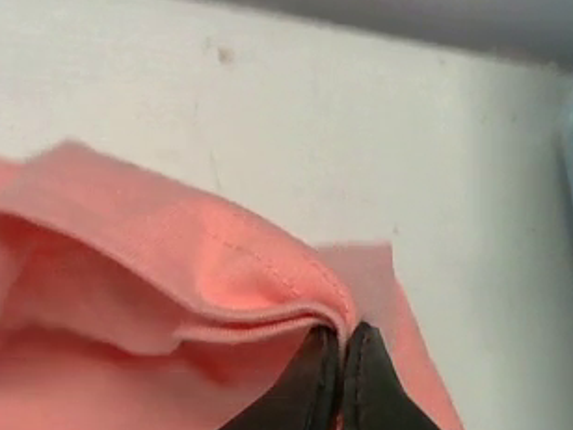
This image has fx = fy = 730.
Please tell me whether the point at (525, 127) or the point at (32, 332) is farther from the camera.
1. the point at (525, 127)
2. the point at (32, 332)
1
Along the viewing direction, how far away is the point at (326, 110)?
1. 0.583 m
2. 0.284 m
2
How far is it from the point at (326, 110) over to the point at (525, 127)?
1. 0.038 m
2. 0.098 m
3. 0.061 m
2
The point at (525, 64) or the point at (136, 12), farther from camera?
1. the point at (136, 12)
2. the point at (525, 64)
2
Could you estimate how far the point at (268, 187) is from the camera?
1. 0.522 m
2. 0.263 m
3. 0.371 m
2
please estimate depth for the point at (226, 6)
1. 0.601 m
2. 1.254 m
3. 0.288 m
3
